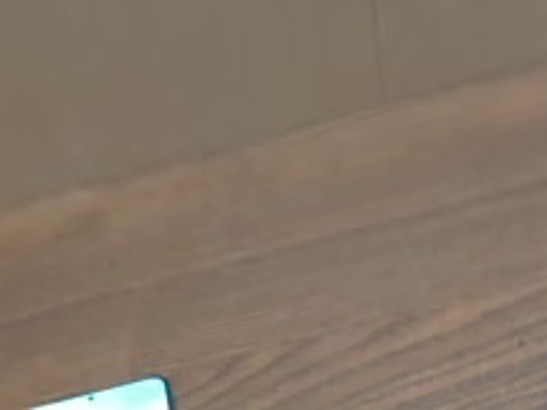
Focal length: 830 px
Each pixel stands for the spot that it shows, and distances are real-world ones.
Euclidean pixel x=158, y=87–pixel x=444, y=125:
19.7 centimetres
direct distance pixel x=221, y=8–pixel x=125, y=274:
20.9 centimetres
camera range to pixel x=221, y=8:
58.8 centimetres
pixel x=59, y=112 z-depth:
59.4 centimetres
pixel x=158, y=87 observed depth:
60.1 centimetres
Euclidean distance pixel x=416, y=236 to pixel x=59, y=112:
27.8 centimetres
